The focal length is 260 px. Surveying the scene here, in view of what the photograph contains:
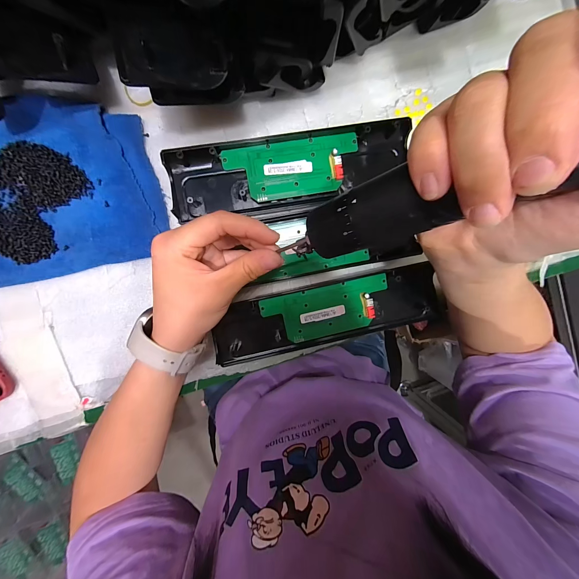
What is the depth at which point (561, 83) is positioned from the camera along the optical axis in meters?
0.07

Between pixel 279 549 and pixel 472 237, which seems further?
pixel 279 549

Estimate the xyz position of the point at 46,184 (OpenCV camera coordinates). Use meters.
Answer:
(-0.231, -0.100, 0.244)

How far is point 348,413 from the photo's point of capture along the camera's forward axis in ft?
0.88

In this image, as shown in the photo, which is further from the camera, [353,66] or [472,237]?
[353,66]

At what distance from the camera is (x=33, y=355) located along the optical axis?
26.5 cm

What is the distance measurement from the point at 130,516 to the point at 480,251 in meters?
0.36

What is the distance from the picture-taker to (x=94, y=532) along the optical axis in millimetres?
231

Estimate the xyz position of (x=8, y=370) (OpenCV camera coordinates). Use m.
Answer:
(-0.284, 0.082, 0.260)

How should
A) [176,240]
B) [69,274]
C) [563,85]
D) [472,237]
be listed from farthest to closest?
1. [69,274]
2. [176,240]
3. [472,237]
4. [563,85]

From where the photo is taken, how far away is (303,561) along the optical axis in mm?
175

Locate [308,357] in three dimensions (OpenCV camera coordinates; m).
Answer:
(0.030, 0.108, 0.409)

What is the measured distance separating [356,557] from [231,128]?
1.207ft

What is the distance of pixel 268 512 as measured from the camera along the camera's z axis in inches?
8.18

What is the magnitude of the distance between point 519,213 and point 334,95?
0.24m

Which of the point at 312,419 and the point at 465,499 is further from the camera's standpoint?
the point at 312,419

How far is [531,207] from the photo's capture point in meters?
0.11

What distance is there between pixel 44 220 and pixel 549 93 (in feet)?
1.19

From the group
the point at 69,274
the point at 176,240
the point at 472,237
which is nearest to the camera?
the point at 472,237

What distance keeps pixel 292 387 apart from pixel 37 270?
11.81 inches

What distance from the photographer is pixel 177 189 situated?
0.26 metres

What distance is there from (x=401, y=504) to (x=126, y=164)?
0.37 m

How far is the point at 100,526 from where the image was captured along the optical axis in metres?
0.23
